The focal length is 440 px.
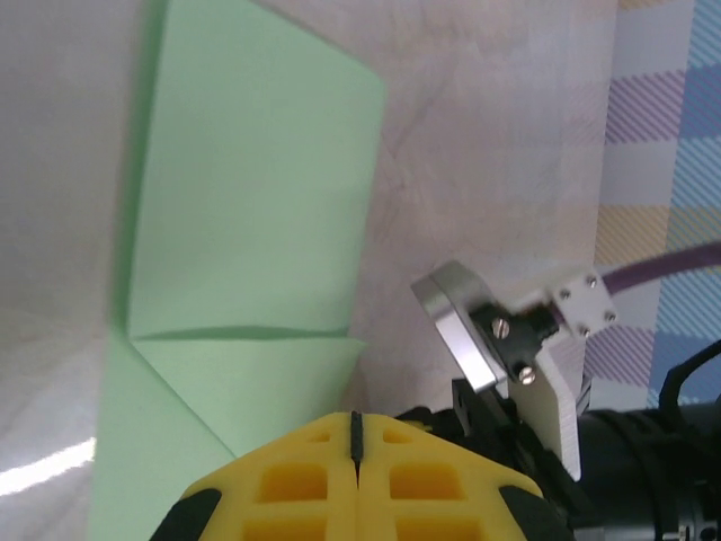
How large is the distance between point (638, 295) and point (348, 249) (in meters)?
0.584

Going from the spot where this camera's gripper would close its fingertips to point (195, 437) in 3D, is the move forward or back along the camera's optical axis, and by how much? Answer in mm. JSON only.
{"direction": "forward", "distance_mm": 50}

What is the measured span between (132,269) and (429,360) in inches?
7.23

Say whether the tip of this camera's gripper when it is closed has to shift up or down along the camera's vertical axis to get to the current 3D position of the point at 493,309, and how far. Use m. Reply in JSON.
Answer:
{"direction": "up", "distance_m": 0.023}

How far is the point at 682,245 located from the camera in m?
0.575

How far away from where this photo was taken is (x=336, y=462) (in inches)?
2.75

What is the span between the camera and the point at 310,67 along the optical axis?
163mm

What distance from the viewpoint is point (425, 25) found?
0.219 meters

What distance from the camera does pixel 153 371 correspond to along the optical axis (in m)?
0.129

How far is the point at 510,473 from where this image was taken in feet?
0.216

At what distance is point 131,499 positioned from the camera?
0.128 meters

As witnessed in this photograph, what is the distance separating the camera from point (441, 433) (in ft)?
0.604

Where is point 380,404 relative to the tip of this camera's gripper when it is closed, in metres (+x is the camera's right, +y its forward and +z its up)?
(0.012, 0.132, -0.032)

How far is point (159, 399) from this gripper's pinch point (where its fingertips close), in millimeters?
71

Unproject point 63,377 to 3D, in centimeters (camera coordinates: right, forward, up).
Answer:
(-7.3, 11.0, -2.7)

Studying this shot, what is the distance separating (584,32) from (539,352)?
437mm

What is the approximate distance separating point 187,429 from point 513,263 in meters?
0.286

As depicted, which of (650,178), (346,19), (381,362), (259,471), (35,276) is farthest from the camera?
(650,178)

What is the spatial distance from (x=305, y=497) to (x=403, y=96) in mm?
187

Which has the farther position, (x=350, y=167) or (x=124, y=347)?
(x=350, y=167)

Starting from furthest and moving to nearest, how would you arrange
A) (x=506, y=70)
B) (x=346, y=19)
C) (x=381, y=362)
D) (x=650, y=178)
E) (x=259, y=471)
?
(x=650, y=178)
(x=506, y=70)
(x=381, y=362)
(x=346, y=19)
(x=259, y=471)

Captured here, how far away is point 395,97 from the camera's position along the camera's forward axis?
0.677ft

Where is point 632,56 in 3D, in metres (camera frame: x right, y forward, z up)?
(0.369, 0.579, 0.285)

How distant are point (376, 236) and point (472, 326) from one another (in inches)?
2.87

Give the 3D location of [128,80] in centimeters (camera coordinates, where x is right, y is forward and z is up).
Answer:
(-5.9, 11.5, 5.0)

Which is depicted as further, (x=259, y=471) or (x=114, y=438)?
(x=114, y=438)

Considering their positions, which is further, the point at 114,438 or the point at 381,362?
the point at 381,362
